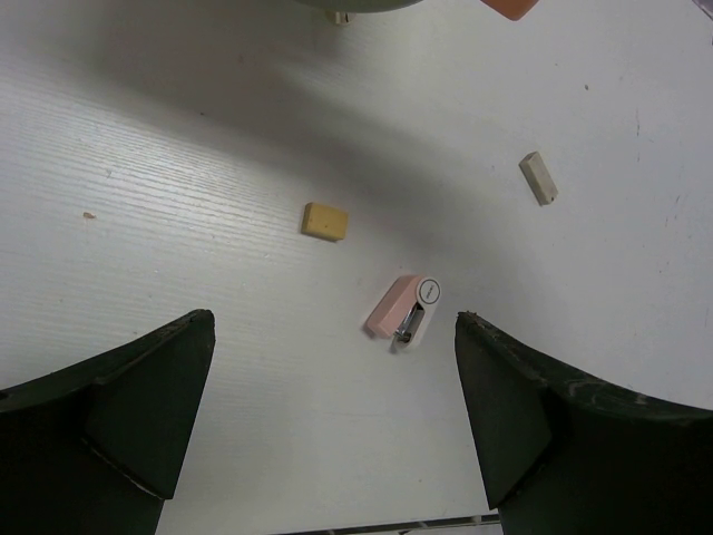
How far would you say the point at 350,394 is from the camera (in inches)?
14.16

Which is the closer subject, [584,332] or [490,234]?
[490,234]

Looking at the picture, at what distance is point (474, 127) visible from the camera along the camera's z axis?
422 mm

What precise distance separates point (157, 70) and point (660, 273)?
63.4cm

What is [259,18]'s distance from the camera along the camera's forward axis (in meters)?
0.322

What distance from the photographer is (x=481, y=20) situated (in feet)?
1.405

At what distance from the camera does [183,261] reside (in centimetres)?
29.9

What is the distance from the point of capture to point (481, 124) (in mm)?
427

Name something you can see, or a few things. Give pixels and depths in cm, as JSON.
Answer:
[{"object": "pinkish-white clip", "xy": [406, 313], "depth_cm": 35.7}, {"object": "tan eraser", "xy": [324, 221], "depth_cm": 33.6}, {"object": "grey eraser", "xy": [538, 178], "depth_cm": 45.4}]

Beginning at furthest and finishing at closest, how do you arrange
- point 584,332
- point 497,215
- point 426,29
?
point 584,332
point 497,215
point 426,29

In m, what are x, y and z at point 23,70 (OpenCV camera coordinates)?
(-0.192, -0.119, 0.256)

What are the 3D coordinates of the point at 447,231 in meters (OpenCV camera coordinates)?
(0.092, -0.038, 0.407)

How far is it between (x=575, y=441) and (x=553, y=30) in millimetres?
538

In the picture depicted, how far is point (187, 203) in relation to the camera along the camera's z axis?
0.983 ft

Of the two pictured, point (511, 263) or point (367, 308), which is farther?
point (511, 263)

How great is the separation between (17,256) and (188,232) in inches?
3.87

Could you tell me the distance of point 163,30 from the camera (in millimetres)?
292

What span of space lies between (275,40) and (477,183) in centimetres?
22.3
